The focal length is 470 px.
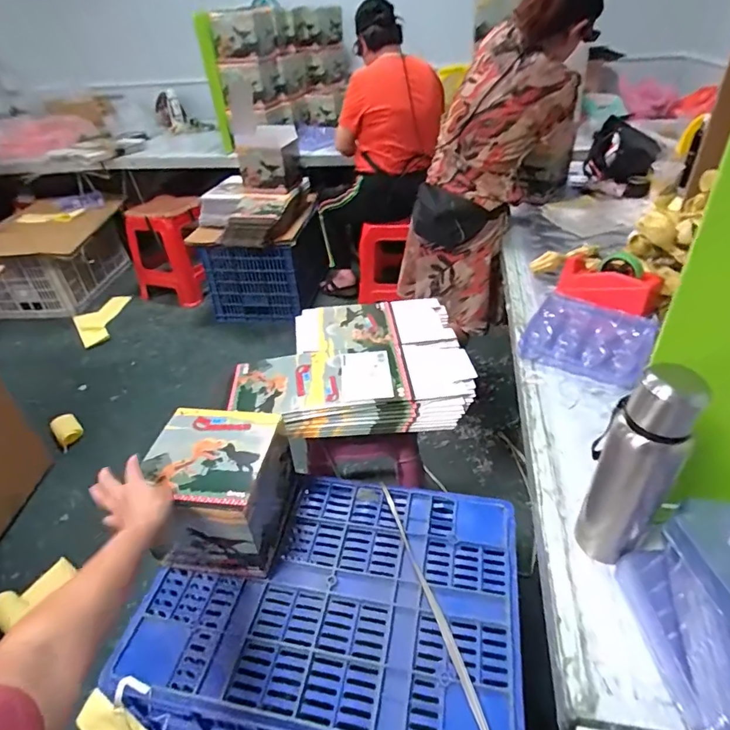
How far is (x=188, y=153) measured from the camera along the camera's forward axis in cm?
235.1

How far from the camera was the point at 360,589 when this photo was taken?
33.31 inches

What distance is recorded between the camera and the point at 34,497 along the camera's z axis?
1.485 metres

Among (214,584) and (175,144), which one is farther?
(175,144)

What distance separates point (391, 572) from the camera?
2.855 ft

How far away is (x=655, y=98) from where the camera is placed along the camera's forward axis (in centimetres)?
226.6

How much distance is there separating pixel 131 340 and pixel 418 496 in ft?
5.661

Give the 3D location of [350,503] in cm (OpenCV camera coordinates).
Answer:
(-3.0, 29.4, 99.0)

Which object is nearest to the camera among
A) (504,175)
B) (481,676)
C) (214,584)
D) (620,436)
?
(620,436)

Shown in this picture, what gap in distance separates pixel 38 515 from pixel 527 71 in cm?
188.6

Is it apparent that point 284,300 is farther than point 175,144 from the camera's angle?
No

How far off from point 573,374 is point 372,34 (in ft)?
5.066

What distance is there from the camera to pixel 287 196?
6.783 ft

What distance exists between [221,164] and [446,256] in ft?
4.647

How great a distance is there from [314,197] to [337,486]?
1.763 metres

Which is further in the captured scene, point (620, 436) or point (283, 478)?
point (283, 478)

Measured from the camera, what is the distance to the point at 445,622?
79.1cm

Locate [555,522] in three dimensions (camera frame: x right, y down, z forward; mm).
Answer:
(268, 222, 657)

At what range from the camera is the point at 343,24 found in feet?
7.690

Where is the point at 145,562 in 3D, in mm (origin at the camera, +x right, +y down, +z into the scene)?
(-575, 517, 1221)

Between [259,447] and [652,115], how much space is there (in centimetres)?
245.8

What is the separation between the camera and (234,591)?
33.44 inches

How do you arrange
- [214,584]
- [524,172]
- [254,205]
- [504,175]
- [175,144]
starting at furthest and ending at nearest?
[175,144], [254,205], [524,172], [504,175], [214,584]
